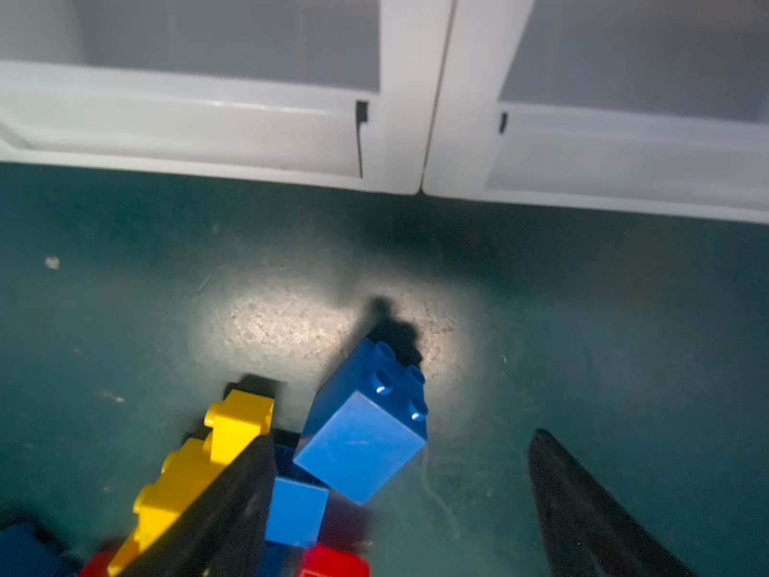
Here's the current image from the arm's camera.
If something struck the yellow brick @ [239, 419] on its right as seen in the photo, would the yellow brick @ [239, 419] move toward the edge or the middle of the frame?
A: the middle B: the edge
B
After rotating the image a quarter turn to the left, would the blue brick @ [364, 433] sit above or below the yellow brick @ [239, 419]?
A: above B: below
A
